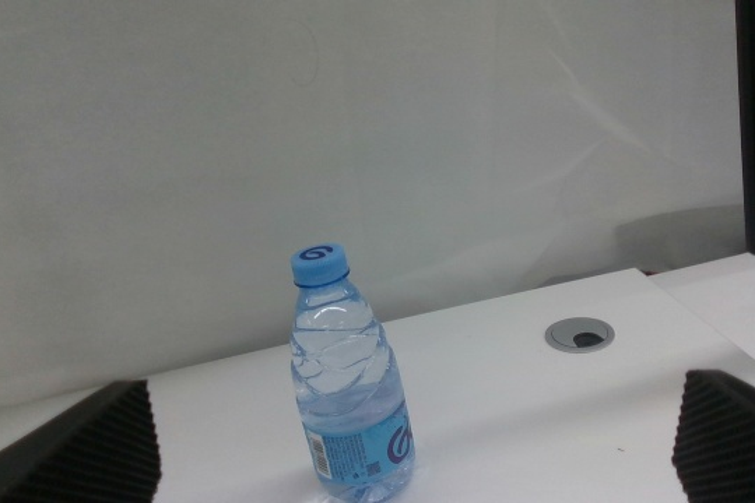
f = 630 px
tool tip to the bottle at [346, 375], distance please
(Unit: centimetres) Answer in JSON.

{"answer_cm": 25.8}

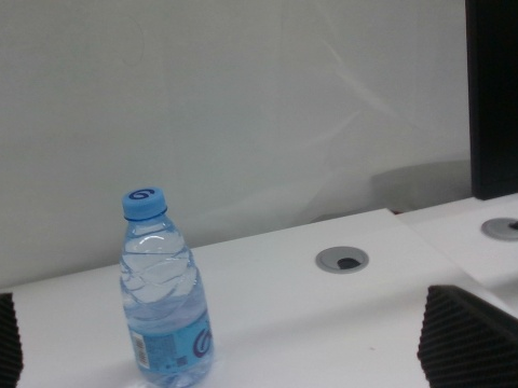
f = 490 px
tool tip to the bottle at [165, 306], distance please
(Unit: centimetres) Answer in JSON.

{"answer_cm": 26.3}

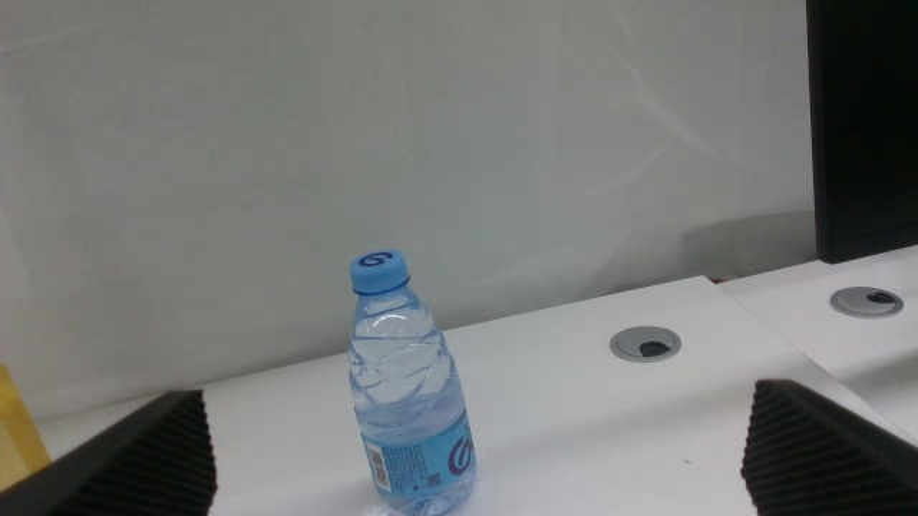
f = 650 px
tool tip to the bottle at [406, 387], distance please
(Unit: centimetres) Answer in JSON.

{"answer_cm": 25.9}

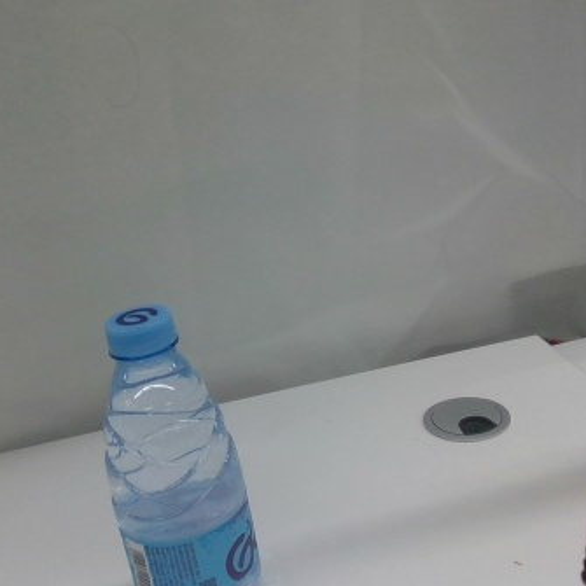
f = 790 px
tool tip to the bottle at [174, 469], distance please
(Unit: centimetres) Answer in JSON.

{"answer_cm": 25.8}

